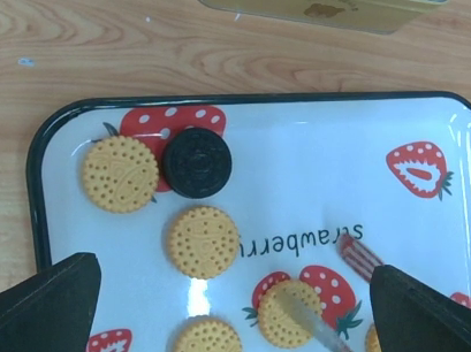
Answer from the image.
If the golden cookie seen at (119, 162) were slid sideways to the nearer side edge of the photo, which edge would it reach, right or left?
left

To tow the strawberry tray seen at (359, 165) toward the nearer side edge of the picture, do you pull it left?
no

